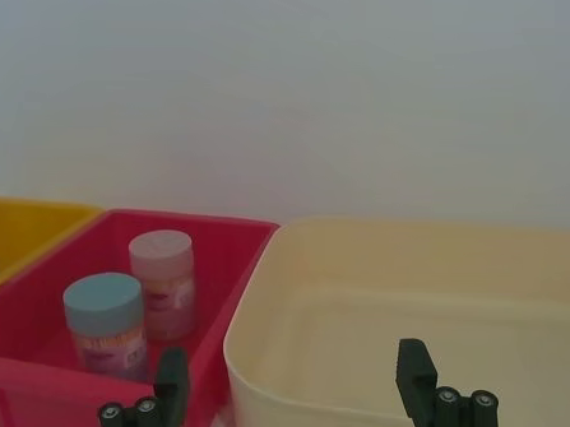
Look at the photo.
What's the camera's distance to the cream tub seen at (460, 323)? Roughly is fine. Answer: It's about 41 cm away.
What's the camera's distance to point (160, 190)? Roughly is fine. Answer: It's about 53 cm away.
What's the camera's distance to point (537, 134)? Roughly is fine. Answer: It's about 43 cm away.
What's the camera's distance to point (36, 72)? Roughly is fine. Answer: It's about 50 cm away.
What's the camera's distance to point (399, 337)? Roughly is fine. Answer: It's about 40 cm away.
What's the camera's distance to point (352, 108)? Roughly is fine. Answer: It's about 46 cm away.
